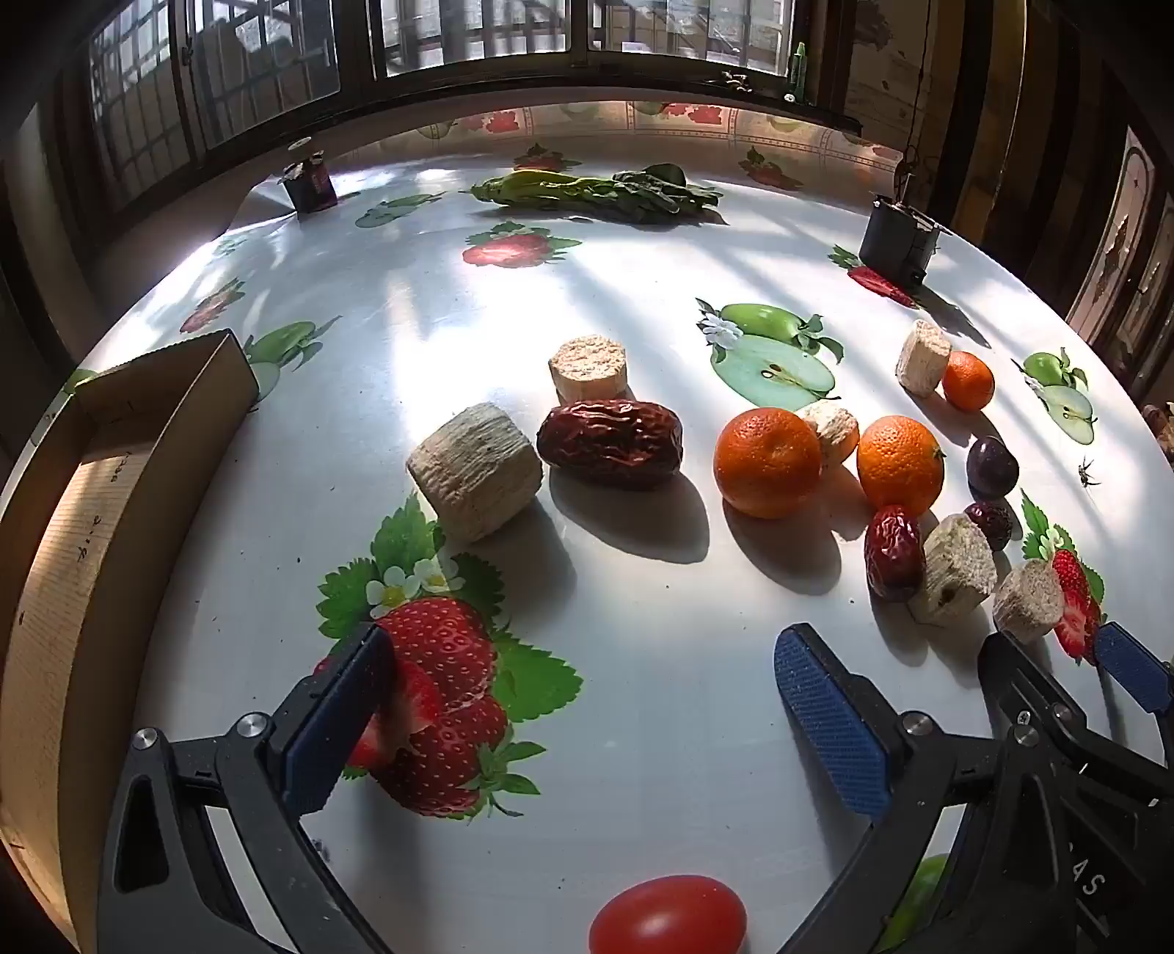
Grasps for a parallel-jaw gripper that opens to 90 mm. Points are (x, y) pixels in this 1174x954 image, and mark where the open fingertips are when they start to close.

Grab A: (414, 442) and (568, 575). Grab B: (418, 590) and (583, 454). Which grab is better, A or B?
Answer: A

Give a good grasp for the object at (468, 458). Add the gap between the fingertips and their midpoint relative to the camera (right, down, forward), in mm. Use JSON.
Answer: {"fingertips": [[412, 550], [550, 450]], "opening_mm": 53, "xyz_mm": [-30, 1, 131]}

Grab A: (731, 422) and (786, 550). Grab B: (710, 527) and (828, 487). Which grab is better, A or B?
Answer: A

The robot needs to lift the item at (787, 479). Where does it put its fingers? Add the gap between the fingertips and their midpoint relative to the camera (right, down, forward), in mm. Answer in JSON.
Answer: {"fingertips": [[713, 407], [817, 569]], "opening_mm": 69, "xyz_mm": [56, -5, 136]}

